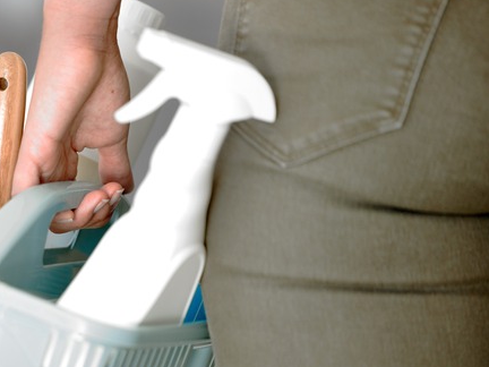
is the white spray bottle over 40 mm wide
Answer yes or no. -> Yes.
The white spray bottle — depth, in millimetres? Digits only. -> 1046
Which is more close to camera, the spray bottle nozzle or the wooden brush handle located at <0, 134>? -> spray bottle nozzle
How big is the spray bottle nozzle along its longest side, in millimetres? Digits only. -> 95
